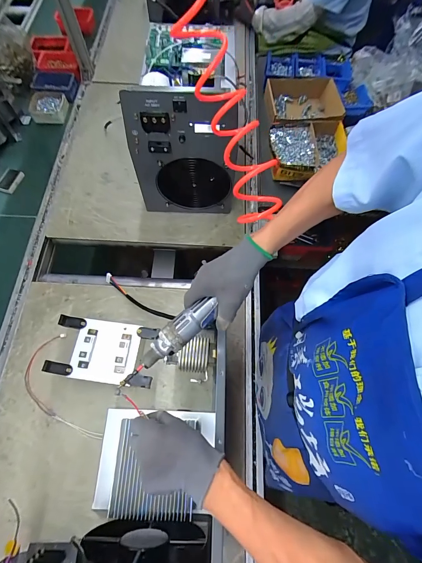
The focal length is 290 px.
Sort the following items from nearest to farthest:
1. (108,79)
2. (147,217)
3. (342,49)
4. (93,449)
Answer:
(93,449)
(147,217)
(108,79)
(342,49)

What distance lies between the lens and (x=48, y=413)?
0.69 metres

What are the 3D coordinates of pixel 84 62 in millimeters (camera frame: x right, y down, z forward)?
(-464, -806, 1068)

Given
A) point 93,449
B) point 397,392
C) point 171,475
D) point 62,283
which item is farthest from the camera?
point 62,283

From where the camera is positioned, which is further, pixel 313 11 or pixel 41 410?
pixel 313 11

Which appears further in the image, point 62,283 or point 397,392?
point 62,283

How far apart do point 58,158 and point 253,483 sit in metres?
1.08

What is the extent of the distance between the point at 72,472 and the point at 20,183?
0.84 meters

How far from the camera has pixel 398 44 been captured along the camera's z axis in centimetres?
97.0

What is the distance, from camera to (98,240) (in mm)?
868

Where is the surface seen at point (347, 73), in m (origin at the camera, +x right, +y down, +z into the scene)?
(0.508, -0.776, 1.085)

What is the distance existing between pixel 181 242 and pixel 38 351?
0.48 metres

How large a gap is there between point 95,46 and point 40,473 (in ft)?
4.88

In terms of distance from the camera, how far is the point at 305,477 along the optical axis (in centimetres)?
46.1

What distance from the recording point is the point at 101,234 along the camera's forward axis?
0.87 metres

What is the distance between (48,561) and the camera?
1.701 feet

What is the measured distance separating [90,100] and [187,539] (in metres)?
1.29

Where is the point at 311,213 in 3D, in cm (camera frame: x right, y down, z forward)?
(14.4, -9.7, 41.6)

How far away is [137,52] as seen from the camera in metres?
1.00

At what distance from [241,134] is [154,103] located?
23.3cm

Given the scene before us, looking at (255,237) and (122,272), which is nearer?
(255,237)

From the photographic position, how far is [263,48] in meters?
1.32

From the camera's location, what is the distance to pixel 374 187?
13.23 inches
